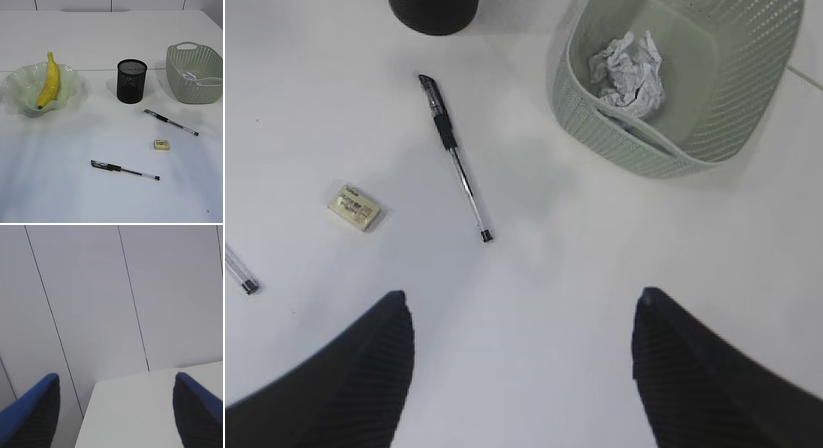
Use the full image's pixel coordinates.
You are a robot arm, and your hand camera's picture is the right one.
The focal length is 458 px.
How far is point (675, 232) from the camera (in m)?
0.404
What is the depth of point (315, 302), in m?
0.337
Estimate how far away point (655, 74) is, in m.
0.395
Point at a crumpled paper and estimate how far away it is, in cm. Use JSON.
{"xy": [627, 70], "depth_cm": 38.5}
